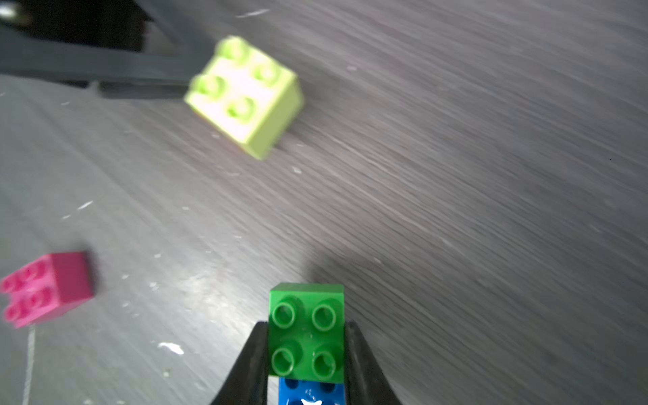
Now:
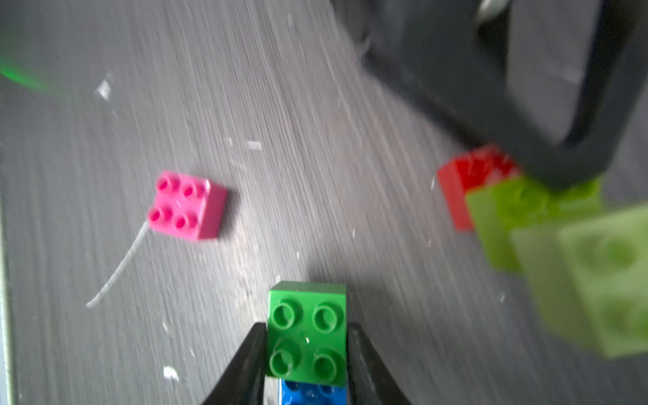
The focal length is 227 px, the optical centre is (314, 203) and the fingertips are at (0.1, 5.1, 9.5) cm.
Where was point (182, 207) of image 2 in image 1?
[34, 289]
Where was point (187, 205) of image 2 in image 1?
[39, 284]
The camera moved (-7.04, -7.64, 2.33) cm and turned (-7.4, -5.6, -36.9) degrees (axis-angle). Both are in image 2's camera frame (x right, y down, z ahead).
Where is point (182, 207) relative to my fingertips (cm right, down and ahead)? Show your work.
In image 1: (34, 289)
Lens distortion: small
Corrected for the turn = (34, 289) rotated by (7.4, 5.6, 36.9) degrees = (94, 93)
Parallax in y = 93 - 207 = -114 px
Pixels from centre = 93 - 203 = -110 px
Depth = (focal length * move down - pixels from centre * move ahead) / parallax = (227 * (-7.64) - (-110) * 2.33) / (-114) = (-1734.28 - (-256.3)) / (-114) = -1477.98 / (-114) = 13.0 cm
Right of the camera = (x - centre x) * depth / focal length = (182 - 314) * 13.0 / 227 = -7.6 cm
Down from the camera = (y - centre y) * depth / focal length = (207 - 203) * 13.0 / 227 = 0.2 cm
From the fingertips = (right, down, depth) - fingertips = (-7.6, 0.2, 13.0) - (0.1, 5.1, 9.5) = (-7.7, -4.9, 3.5) cm
Would closing now pinch that exact spot? no
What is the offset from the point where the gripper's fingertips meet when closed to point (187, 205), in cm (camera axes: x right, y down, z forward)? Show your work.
In image 1: (39, 284)
Lens distortion: small
Corrected for the turn = (39, 284) rotated by (7.4, 5.6, 36.9) degrees = (99, 92)
Parallax in y = 92 - 205 = -113 px
Pixels from centre = 92 - 203 = -111 px
Depth = (focal length * move down - pixels from centre * move ahead) / parallax = (227 * (-7.64) - (-111) * 2.33) / (-113) = (-1734.28 - (-258.63)) / (-113) = -1475.65 / (-113) = 13.1 cm
Right of the camera = (x - centre x) * depth / focal length = (187 - 314) * 13.1 / 227 = -7.3 cm
Down from the camera = (y - centre y) * depth / focal length = (205 - 203) * 13.1 / 227 = 0.1 cm
From the fingertips = (right, down, depth) - fingertips = (-7.3, 0.1, 13.1) - (0.1, 5.1, 9.5) = (-7.4, -5.0, 3.6) cm
Would closing now pinch that exact spot? no
